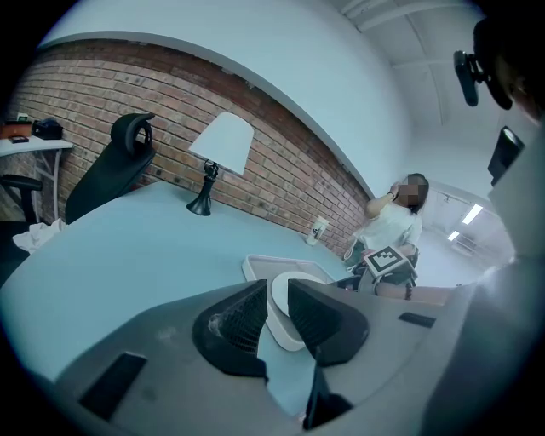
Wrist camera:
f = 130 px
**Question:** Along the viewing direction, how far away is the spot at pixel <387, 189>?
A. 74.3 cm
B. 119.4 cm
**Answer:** B

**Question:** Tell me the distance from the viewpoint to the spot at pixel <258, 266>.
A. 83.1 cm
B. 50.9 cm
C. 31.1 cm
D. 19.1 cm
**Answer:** C

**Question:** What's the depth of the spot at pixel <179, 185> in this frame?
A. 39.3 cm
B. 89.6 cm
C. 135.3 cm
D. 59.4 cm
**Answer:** D

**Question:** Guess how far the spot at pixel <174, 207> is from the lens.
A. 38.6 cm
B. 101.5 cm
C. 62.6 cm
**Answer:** A

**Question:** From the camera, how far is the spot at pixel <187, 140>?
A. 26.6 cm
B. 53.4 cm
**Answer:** B

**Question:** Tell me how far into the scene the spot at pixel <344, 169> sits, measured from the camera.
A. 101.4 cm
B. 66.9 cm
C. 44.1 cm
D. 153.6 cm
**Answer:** A

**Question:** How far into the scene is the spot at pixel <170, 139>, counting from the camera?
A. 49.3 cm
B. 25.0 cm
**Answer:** A

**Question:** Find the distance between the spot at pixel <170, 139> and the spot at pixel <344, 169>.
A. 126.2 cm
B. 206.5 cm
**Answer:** A

